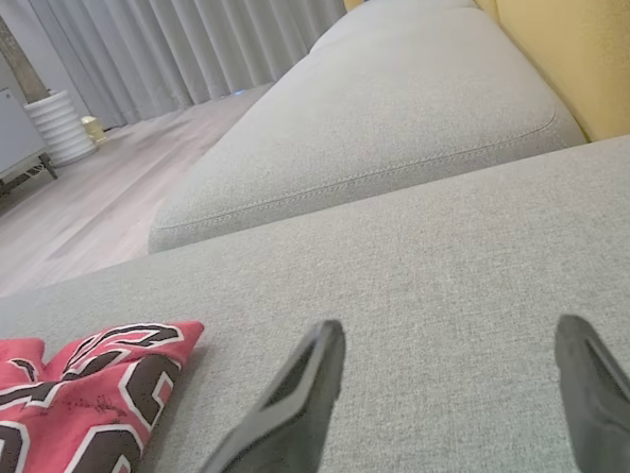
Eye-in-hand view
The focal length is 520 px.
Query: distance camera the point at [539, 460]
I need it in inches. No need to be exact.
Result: 6in
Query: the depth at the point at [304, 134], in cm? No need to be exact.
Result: 71cm
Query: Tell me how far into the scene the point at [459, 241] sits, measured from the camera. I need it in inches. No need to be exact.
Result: 11in
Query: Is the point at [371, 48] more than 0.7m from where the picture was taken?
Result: yes
